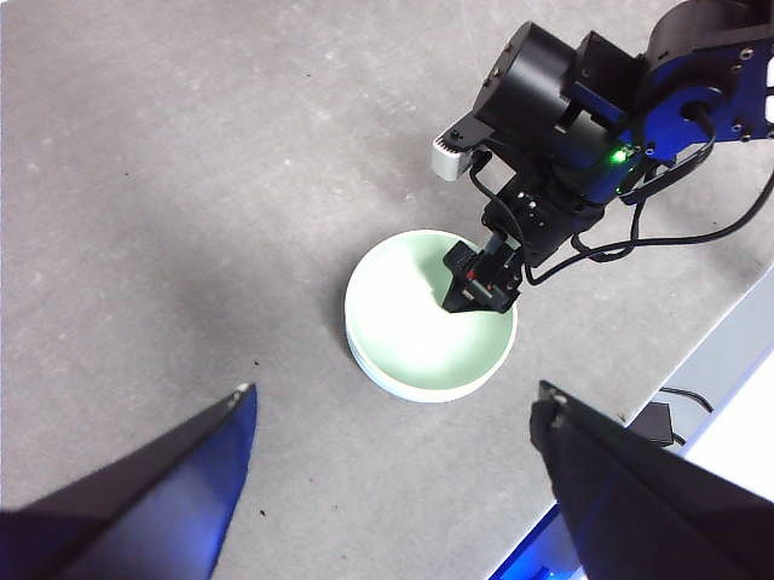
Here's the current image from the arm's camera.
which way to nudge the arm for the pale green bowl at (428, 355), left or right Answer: right
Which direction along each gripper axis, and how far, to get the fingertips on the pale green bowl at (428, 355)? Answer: 29mm to the right / 151mm down / 318mm forward
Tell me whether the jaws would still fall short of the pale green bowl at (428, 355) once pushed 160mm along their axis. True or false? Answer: true
